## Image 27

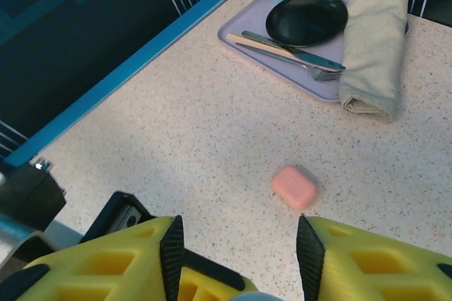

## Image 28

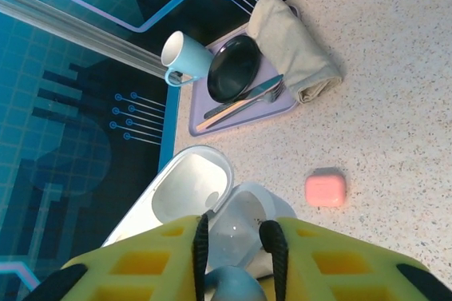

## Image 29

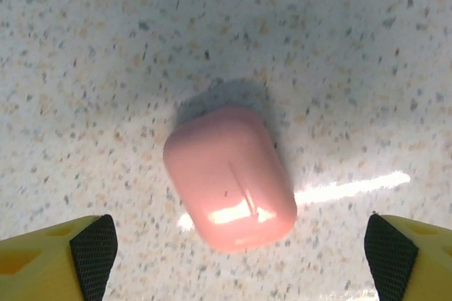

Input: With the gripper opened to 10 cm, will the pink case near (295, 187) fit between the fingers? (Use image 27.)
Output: Yes.
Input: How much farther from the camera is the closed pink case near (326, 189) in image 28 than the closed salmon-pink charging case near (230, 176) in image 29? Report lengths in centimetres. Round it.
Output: 31 cm.
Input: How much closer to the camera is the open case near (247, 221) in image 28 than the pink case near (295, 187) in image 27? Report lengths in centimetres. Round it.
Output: 31 cm.
